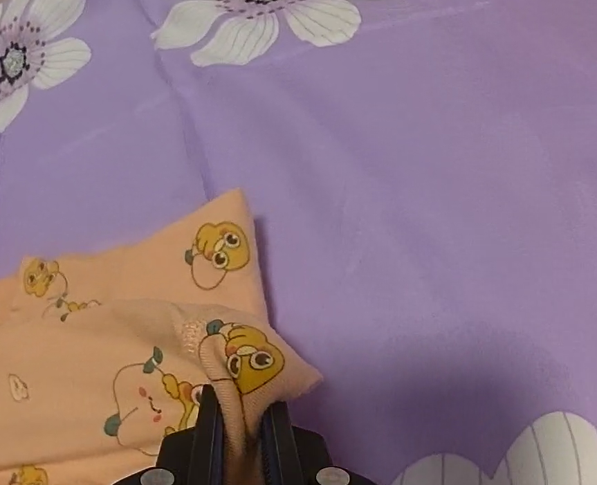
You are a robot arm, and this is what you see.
dist pixel (221, 432) to pixel (43, 454)? Report lengths in cm. Answer in a sentence.
A string stretched from pixel (221, 432) to pixel (43, 454) would measure 10 cm.

camera to pixel (381, 206) distance pls
Report lengths in cm. Answer in a sentence.
Along the camera's viewing axis, pixel (381, 206) is 18 cm out.

How far off is pixel (146, 85) from whoever took this picture? Report lengths in cm. Answer in a sentence.
The distance from the camera to pixel (146, 85) is 28 cm.

Checking: how far is pixel (43, 454) from my camera right now? Report lengths in cm. Answer in a sentence.
The distance between the camera and pixel (43, 454) comes out to 13 cm.

Are the camera and pixel (216, 171) separated by more than 10 cm? Answer yes or no.
Yes

Which of these is closer to the viewer: pixel (221, 432) or pixel (176, 355)? Answer in a sentence.
Depth-wise, of pixel (221, 432) and pixel (176, 355), the nearer is pixel (221, 432).

From this vantage point, how far off is pixel (492, 151)? Report lengths in cm. Answer in a sentence.
Pixel (492, 151) appears at a camera distance of 18 cm.

